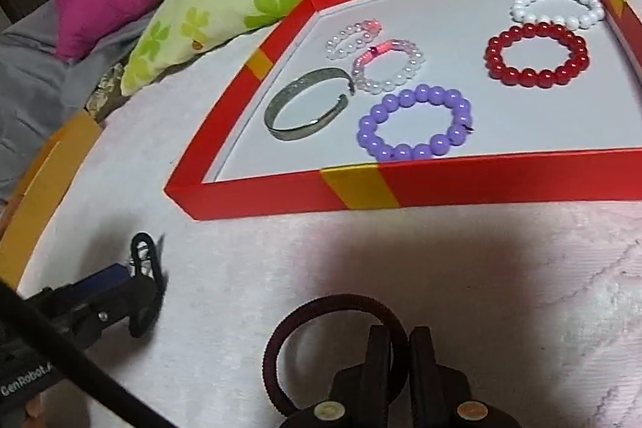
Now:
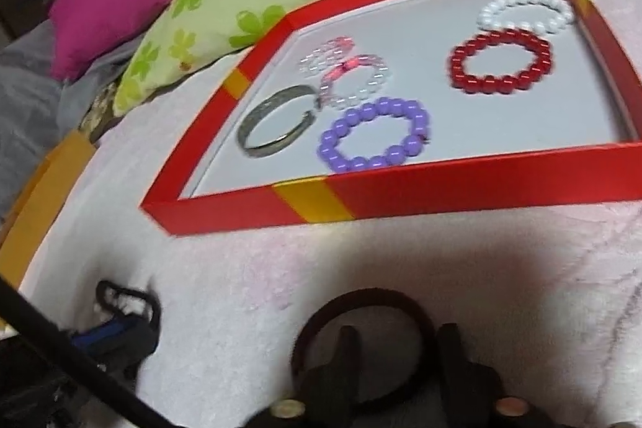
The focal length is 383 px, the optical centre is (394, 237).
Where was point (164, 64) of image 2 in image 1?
[174, 43]
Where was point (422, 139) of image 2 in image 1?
[466, 129]
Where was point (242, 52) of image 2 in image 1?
[259, 32]
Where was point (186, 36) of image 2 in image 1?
[199, 15]
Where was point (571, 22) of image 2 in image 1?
[602, 19]
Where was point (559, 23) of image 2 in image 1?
[591, 20]
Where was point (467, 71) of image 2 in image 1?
[505, 62]
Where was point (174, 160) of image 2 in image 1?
[199, 141]
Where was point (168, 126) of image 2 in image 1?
[182, 106]
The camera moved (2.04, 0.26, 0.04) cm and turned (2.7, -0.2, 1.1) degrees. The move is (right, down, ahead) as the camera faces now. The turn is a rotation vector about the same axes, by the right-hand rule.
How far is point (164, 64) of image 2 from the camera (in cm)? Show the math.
In image 1: (174, 43)
Lens distortion: too large to triangulate
Depth by eye ~ 45.7 cm
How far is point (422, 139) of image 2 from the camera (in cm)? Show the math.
In image 1: (466, 129)
Lens distortion: small
Corrected for the turn = (466, 129) rotated by (-2.7, 0.2, -1.1) degrees = (465, 147)
Shift in x = 465 - 422 = 43 px
Pixels from centre = 465 - 394 = 71 px
Depth = (focal length * move right - pixels from centre * move ahead) / shift = (383 * 2.04 - 71 * 0.04) / 43 = (781.32 - 2.84) / 43 = 778.48 / 43 = 18.1 cm
